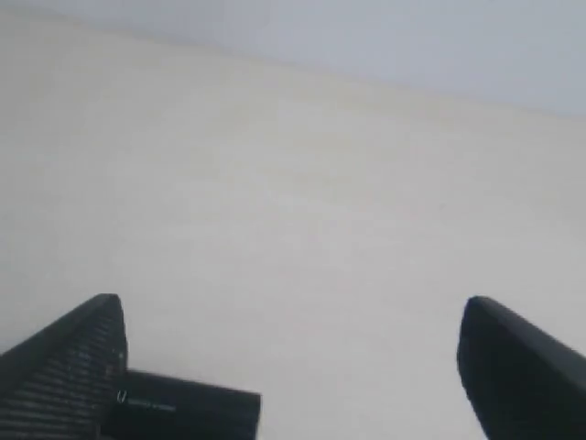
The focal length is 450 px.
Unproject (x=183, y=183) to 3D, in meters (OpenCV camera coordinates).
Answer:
(-0.101, -0.017, 0.421)

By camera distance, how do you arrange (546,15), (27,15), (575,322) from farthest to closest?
(27,15) → (546,15) → (575,322)

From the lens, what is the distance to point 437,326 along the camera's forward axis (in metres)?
0.37

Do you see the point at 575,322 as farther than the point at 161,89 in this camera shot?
No

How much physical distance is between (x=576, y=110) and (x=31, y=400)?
0.61 m

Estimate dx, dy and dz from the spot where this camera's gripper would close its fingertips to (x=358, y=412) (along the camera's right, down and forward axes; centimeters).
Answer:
(4.8, 11.9, 20.6)

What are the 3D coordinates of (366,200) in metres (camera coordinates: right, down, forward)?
(0.072, -0.002, 0.435)

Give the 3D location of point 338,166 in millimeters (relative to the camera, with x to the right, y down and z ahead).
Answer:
(47, -36, 455)

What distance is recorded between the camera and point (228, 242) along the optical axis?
392 millimetres

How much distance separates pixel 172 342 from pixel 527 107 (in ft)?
1.55

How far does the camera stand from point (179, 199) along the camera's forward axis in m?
0.41

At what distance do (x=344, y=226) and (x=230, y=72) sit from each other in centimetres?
23.1

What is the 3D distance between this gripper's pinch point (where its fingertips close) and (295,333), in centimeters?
24.3

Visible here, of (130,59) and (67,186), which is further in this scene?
(130,59)

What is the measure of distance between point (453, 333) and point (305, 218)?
15.7cm

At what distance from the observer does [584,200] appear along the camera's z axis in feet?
1.53

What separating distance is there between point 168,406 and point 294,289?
150mm

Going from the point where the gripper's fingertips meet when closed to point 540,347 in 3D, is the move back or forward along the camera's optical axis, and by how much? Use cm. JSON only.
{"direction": "back", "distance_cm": 3.1}

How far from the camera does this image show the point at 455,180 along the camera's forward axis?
0.46 metres

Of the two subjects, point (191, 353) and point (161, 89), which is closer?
point (191, 353)

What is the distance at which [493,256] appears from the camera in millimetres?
414

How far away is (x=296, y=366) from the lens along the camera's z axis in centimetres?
33.9

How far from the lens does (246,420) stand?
0.25 metres

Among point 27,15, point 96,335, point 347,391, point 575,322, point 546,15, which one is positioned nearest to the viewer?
point 96,335

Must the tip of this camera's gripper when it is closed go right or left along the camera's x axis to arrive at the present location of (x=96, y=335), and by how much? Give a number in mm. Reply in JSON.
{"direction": "left", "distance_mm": 43}

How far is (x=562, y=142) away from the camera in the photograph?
512 millimetres

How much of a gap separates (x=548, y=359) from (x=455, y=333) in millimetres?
305
